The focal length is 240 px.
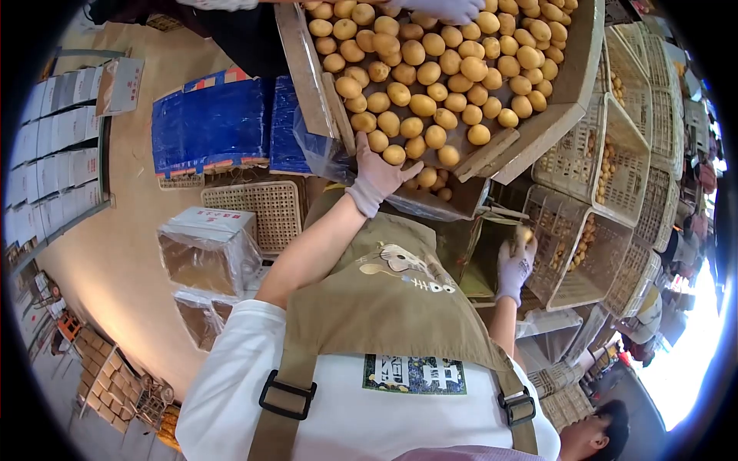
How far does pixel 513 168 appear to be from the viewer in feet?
1.198

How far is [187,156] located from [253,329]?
3.118ft

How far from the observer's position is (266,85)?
0.710 metres

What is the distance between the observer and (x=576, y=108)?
28.2cm

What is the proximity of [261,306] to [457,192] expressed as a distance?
24.37 inches

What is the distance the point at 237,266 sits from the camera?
79.1 centimetres

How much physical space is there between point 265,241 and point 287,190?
29.3cm

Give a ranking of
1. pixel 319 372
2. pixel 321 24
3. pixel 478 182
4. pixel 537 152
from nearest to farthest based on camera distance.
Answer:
pixel 319 372, pixel 321 24, pixel 537 152, pixel 478 182

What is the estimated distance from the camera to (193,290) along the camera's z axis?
2.675 ft

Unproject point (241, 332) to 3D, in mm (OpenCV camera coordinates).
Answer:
(-133, 105, 205)

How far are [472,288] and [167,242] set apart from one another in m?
1.230

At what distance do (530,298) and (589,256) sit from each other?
1.520 feet

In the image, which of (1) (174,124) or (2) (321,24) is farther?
(1) (174,124)

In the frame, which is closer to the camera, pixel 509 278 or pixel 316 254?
pixel 316 254

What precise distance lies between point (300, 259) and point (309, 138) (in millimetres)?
314

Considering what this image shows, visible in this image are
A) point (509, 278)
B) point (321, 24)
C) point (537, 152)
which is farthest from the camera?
point (509, 278)

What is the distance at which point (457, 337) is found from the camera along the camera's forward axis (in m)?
0.202

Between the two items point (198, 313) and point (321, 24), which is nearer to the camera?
point (321, 24)

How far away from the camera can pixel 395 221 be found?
498 mm

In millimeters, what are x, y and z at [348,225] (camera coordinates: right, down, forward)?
(-35, -9, 375)

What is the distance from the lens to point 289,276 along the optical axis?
312 mm

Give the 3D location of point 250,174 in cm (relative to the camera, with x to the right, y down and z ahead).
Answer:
(-57.9, -27.5, 102.8)

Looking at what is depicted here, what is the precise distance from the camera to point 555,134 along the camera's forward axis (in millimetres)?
321
